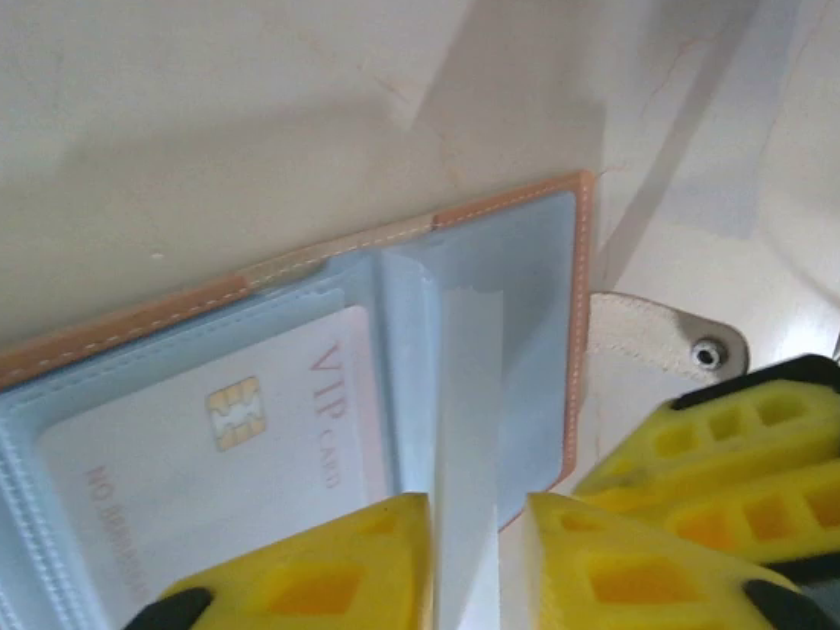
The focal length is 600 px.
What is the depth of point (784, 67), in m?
0.258
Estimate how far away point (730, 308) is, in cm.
30.1
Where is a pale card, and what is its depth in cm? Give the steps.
Position in the image: (230, 408)
Edge pixels: (72, 533), (376, 410)
Span in the image = √((376 − 72)² + (533 − 410)²) = 328 px
Actual span ≈ 5.5 cm
Distance = focal length × actual span / span in the image = 600 × 5.5 / 328 = 10.1 cm
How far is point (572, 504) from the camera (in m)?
0.085
